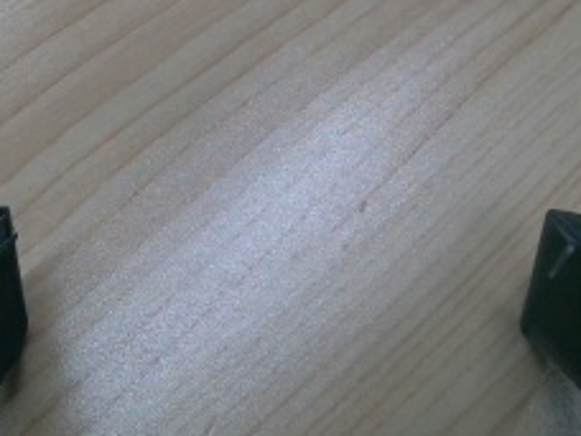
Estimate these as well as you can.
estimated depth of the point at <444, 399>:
4 in.
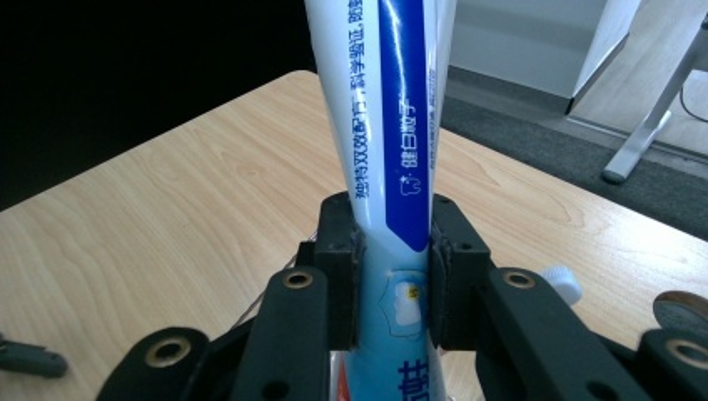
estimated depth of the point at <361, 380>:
3 in.
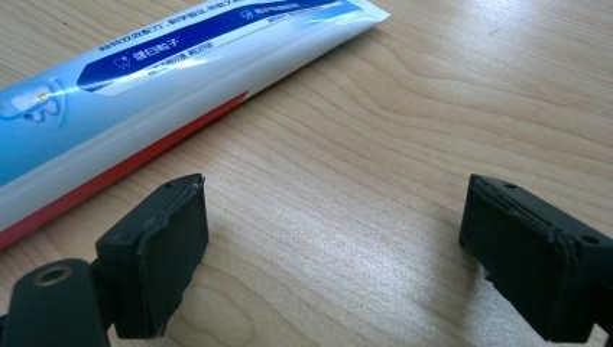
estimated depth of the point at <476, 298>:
4 in.
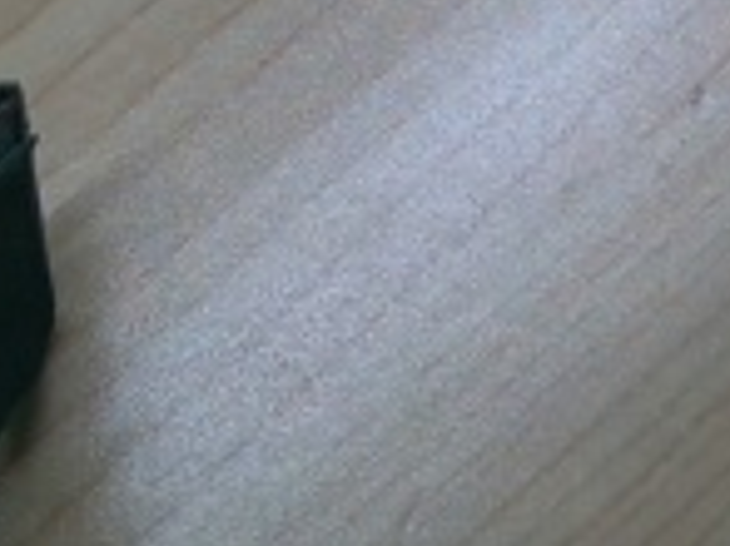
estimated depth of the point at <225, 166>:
4 in.
